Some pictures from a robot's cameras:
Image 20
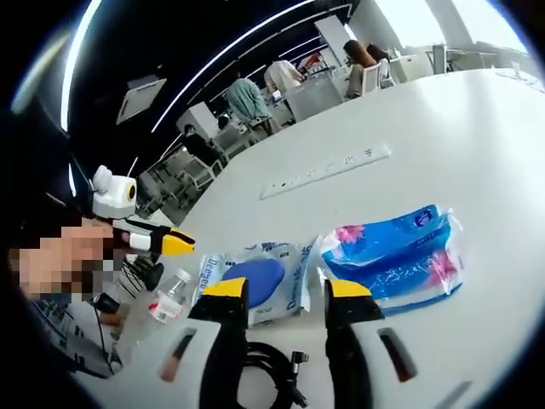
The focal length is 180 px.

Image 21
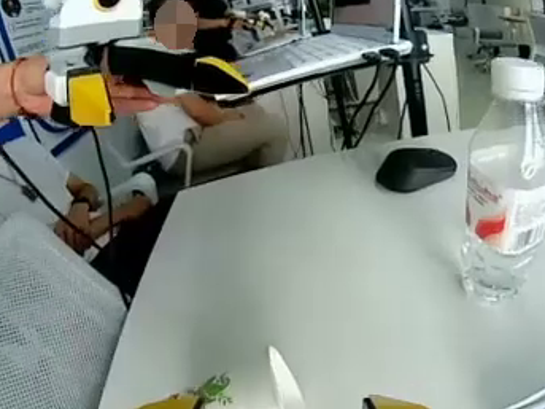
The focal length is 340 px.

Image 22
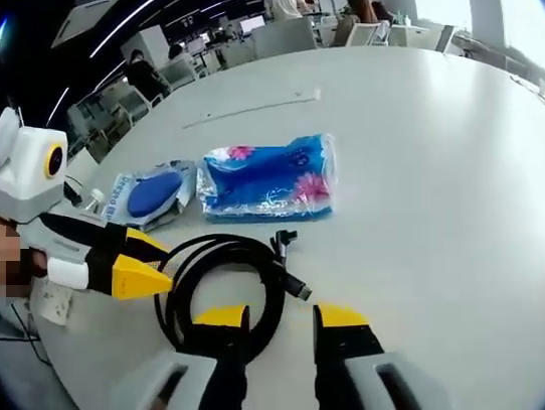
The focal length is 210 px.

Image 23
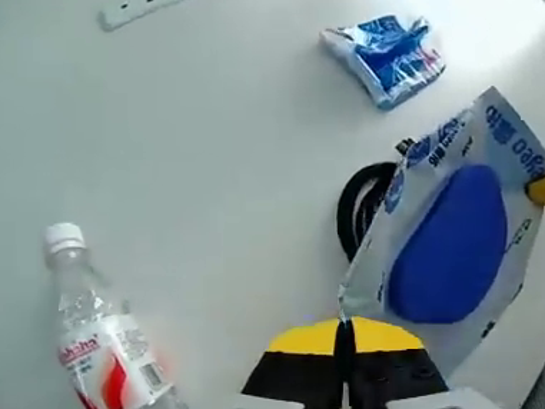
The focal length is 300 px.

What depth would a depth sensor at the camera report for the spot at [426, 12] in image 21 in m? approximately 3.990m
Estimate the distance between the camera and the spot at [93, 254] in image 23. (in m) approximately 0.190m
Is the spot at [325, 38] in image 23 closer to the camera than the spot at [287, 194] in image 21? yes
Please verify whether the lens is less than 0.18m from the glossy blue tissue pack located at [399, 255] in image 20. yes
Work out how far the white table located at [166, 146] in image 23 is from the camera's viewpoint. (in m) approximately 0.225m
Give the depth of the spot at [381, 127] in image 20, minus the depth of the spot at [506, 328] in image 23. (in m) 0.180m
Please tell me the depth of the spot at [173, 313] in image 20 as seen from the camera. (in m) approximately 0.226m
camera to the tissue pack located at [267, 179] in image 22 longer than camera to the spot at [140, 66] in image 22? no
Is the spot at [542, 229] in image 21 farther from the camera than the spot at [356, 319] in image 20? yes
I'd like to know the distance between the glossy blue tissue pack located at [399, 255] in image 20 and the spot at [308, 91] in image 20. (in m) approximately 1.548m
